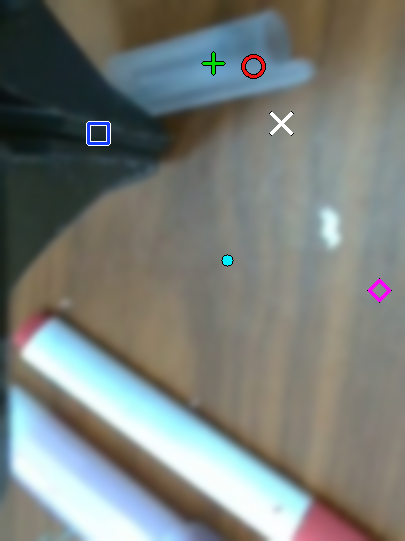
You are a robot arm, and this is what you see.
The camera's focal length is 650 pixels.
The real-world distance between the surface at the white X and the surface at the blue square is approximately 4 centimetres.
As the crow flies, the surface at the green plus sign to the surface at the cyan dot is 5 centimetres.
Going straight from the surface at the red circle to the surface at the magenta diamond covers 5 centimetres.
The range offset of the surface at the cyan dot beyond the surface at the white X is 2 centimetres.
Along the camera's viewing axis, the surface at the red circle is 12 centimetres out.
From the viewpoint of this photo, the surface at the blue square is 10 centimetres away.
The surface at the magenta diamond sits 13 centimetres from the camera.
